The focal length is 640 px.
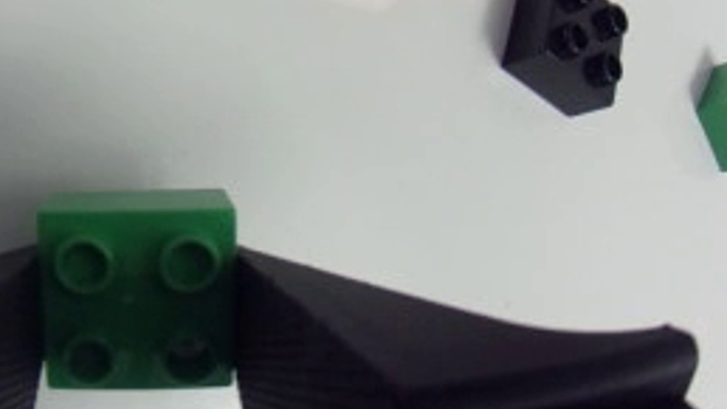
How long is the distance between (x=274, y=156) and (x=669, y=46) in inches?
6.76

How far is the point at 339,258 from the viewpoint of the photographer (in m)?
0.152

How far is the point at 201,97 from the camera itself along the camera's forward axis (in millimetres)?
136

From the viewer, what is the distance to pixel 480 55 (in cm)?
17.6

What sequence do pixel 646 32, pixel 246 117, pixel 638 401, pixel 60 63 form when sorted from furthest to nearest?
pixel 646 32 > pixel 246 117 > pixel 60 63 > pixel 638 401

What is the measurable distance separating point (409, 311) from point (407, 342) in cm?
1.2

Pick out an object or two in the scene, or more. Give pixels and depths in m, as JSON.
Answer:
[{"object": "small green brick", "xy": [136, 289], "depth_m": 0.098}]

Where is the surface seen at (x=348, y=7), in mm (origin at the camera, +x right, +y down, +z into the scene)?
(-3, -49, 156)

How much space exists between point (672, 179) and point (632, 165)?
0.088 ft

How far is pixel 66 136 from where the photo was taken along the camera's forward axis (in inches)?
4.79

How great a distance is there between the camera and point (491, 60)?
0.584 ft

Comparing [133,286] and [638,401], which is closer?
[638,401]

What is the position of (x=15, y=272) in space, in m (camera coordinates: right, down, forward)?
(-0.046, 0.011, 0.078)

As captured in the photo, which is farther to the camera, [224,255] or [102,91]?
[102,91]

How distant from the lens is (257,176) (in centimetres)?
14.2

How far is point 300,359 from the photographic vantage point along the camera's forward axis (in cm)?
7.1

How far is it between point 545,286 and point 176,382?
119 millimetres

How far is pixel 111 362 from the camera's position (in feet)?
0.321
